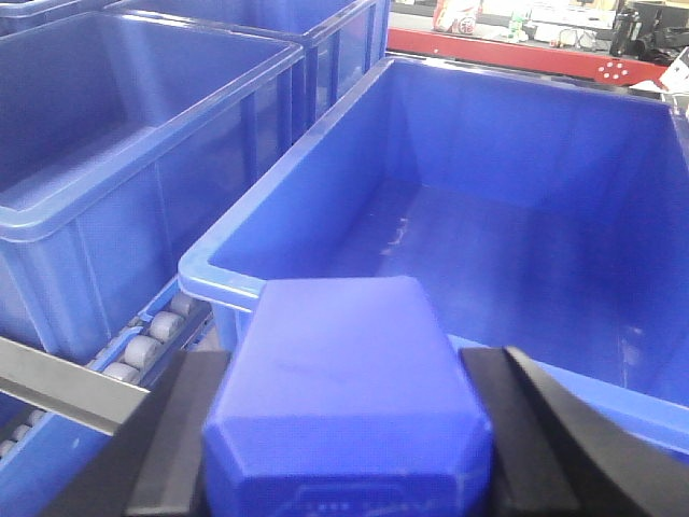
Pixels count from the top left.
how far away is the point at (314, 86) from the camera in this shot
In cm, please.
76.8 centimeters.
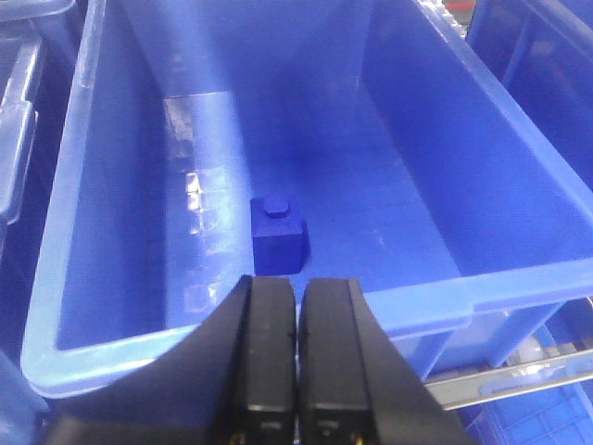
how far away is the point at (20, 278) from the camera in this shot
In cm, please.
32.2 centimeters.
